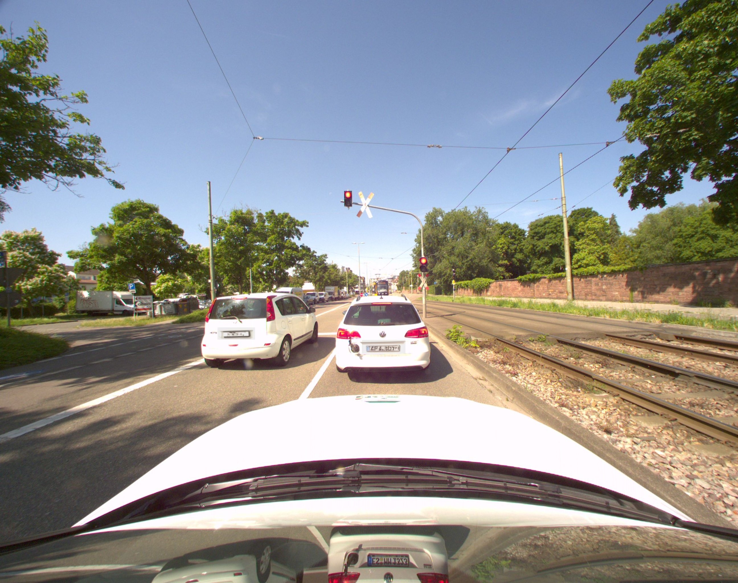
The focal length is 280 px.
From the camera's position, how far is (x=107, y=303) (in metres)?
34.0

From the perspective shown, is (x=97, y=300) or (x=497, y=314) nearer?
(x=497, y=314)

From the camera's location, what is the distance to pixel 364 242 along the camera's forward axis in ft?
161

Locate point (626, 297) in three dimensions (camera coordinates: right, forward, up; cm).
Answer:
(1483, 1622, -42)

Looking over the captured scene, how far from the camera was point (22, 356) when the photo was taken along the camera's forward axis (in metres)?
7.77

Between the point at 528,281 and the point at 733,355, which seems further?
the point at 528,281

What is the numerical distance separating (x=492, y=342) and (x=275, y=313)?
5475 mm

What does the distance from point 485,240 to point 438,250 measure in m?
9.17

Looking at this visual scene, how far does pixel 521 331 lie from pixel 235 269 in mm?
22806

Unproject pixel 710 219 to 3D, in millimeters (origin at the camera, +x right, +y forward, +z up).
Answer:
(14281, 11720, 2940)

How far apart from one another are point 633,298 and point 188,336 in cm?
2297

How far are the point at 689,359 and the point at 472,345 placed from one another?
4065 mm

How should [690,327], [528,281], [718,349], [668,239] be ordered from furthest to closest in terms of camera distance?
[668,239] → [528,281] → [690,327] → [718,349]

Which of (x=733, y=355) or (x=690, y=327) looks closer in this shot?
(x=733, y=355)

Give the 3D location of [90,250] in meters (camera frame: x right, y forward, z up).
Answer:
(-20.83, 20.27, 2.87)

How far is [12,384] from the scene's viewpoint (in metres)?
5.38

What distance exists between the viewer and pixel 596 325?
9.06 metres

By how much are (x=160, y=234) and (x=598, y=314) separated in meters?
27.9

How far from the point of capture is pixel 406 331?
180 inches

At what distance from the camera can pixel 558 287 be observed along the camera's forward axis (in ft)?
73.3

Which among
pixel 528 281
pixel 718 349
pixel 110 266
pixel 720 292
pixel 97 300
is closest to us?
pixel 718 349

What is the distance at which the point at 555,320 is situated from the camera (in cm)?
1059

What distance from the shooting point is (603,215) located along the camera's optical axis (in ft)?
219
